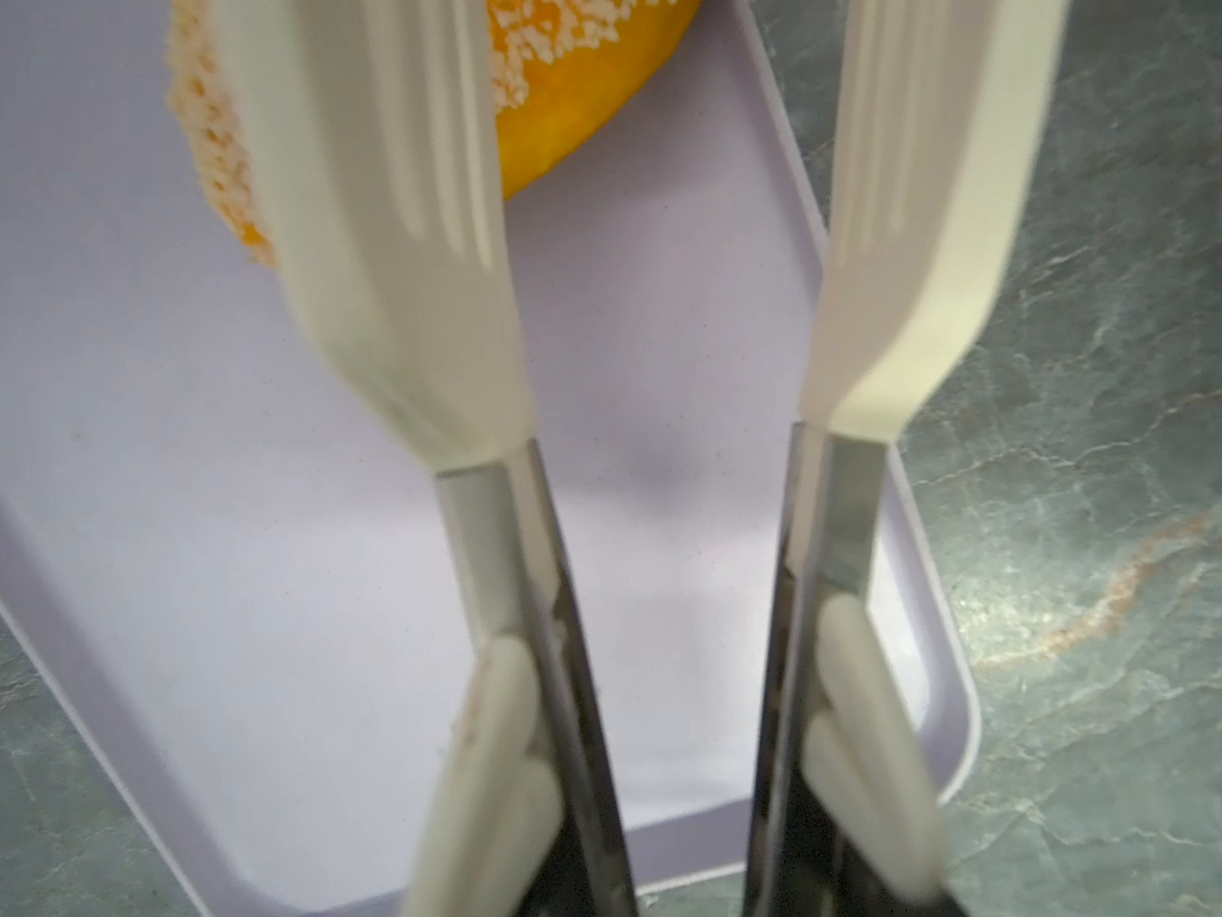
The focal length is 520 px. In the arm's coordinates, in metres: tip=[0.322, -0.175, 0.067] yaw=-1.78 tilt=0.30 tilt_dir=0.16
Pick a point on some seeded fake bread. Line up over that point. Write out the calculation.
Seeded fake bread: pixel (567, 96)
Going straight down, the gripper lands at: (691, 606)
Offset right in the image ≈ -0.020 m
Offset up in the image ≈ 0.109 m
Image right, in the arm's axes = (cos(yaw), sin(yaw)) = (cos(-1.78), sin(-1.78)) = (-0.208, -0.978)
Image up, in the arm's axes = (-sin(yaw), cos(yaw)) = (0.978, -0.208)
Move = offset right × image right + offset up × image up = -0.020 × (-0.208, -0.978) + 0.109 × (0.978, -0.208) = (0.111, -0.003) m
Target = tip + move = (0.322, -0.175) + (0.111, -0.003) = (0.433, -0.178) m
Distance to move = √(0.111² + (-0.003)²) = 0.111 m
Lined up before moving (within 0.02 m)? 0.111 ≥ 0.02, so no
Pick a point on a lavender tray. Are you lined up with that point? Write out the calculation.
Lavender tray: pixel (170, 476)
Going straight down, the gripper lands at: (691, 606)
Offset right in the image ≈ -0.162 m
Offset up in the image ≈ 0.031 m
Image right, in the arm's axes = (cos(yaw), sin(yaw)) = (cos(-1.78), sin(-1.78)) = (-0.208, -0.978)
Image up, in the arm's axes = (-sin(yaw), cos(yaw)) = (0.978, -0.208)
Move = offset right × image right + offset up × image up = -0.162 × (-0.208, -0.978) + 0.031 × (0.978, -0.208) = (0.064, 0.152) m
Target = tip + move = (0.322, -0.175) + (0.064, 0.152) = (0.386, -0.023) m
Distance to move = √(0.064² + 0.152²) = 0.165 m
Lined up (within 0.02 m)? 0.165 ≥ 0.02, so no
